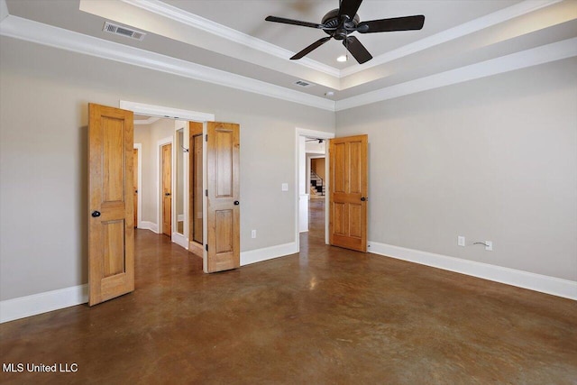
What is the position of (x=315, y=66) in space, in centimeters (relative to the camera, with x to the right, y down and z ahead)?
(46, -212, 462)

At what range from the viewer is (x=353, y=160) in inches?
212

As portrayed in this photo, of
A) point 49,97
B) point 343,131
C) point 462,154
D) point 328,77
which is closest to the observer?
point 49,97

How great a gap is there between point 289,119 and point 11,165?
152 inches

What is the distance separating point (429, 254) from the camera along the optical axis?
178 inches

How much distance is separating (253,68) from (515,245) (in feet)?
14.3

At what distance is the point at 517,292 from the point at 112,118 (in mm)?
5322

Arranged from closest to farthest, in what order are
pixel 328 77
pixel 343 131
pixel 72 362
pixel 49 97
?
1. pixel 72 362
2. pixel 49 97
3. pixel 328 77
4. pixel 343 131

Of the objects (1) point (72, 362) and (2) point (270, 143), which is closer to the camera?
(1) point (72, 362)

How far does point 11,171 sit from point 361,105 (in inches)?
205

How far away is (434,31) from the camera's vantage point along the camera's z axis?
142 inches

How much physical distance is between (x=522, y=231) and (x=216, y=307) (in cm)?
397

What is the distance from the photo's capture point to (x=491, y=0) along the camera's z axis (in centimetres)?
298

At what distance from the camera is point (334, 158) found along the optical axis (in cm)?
577

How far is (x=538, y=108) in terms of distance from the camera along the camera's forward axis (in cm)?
347

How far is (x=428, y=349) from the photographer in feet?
7.58

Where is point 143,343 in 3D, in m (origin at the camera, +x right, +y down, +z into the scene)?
(-1.25, 1.30, 2.38)

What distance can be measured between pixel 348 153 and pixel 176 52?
3436mm

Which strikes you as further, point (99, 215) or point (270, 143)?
point (270, 143)

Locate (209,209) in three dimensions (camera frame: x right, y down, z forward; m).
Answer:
(-1.17, 0.25, 4.10)

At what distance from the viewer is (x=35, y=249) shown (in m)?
2.91

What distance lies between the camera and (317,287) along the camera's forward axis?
11.9 ft

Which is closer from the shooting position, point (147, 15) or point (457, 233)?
point (147, 15)
